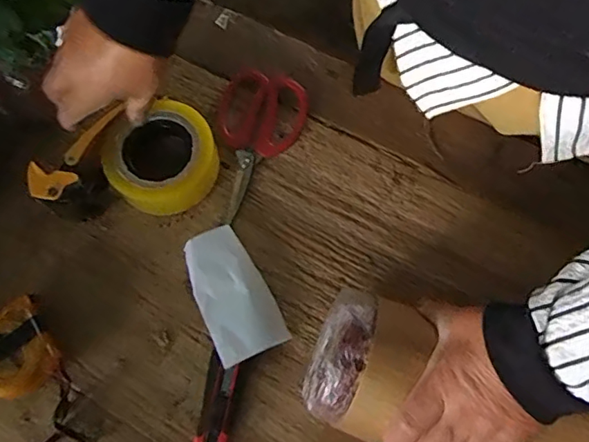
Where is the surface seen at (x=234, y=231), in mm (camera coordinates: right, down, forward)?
(-63, 11, 525)

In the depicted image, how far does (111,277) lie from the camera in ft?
1.704

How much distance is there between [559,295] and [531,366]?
0.050 metres

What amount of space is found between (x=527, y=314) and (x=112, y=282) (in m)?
0.385

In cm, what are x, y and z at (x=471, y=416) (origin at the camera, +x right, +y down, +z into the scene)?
(12.3, 13.6, 35.8)

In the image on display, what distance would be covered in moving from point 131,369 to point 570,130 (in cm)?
43.7

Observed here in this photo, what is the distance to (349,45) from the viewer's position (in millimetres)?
1480

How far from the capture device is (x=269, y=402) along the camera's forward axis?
472mm

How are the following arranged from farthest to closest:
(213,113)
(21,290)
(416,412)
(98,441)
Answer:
(213,113)
(21,290)
(98,441)
(416,412)

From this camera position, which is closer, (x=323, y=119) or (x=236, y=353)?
(x=236, y=353)

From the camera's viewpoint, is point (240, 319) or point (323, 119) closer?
point (240, 319)

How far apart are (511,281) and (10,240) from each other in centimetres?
52.0

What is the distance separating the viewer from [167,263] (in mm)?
524

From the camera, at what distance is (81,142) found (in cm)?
50.4

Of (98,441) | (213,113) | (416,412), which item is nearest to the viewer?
(416,412)

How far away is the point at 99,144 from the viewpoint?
1.737 feet

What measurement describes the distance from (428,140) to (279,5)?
1.016 meters

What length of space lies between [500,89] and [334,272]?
23.2cm

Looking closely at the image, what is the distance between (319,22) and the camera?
1474mm

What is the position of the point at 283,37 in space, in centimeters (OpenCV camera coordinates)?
(-1.3, -22.5, 62.4)

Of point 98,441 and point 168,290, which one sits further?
point 168,290

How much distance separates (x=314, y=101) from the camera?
23.50 inches

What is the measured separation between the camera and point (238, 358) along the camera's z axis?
46.8cm
